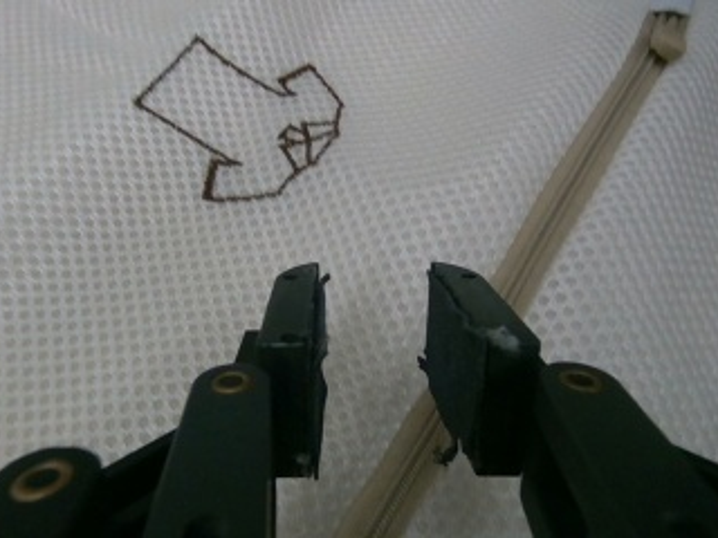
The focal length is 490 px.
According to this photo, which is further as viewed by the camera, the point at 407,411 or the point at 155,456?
the point at 407,411

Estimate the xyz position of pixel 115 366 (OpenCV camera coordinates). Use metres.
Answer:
(-0.074, 0.029, 0.143)

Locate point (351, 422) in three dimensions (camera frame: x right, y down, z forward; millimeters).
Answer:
(-2, 44, 140)

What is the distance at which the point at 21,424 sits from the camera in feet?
0.432

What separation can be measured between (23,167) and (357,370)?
129 millimetres

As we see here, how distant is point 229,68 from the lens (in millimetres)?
182

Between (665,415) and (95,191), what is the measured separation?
0.189 metres

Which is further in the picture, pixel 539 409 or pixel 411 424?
pixel 411 424

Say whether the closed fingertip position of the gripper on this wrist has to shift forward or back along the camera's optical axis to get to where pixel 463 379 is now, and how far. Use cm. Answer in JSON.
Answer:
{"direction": "back", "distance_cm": 3.3}

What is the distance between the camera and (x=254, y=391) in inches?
2.76

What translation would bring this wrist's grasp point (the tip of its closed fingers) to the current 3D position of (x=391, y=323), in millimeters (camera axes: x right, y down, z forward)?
(5, 8, 26)

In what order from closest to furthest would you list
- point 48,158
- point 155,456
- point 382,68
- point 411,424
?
point 155,456, point 411,424, point 48,158, point 382,68

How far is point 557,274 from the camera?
0.495 feet

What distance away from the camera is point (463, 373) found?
3.20 inches

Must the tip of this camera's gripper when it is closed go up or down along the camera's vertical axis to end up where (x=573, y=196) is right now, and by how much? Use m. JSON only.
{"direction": "up", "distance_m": 0.031}

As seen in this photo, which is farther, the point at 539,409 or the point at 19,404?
the point at 19,404

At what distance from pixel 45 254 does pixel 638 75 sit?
215 mm

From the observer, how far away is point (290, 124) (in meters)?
0.180

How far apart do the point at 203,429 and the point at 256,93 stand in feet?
0.487

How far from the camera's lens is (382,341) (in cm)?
13.8

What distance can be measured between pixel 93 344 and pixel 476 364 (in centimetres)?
12.2

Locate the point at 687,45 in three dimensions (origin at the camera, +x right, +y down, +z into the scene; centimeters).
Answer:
(12.3, -8.4, 18.8)

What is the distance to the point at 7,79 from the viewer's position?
178 millimetres

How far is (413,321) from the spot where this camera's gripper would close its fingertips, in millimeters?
28

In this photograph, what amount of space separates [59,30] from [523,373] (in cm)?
21.6

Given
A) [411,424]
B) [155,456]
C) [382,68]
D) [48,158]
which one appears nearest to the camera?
[155,456]

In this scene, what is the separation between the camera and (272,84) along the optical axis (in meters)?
0.183
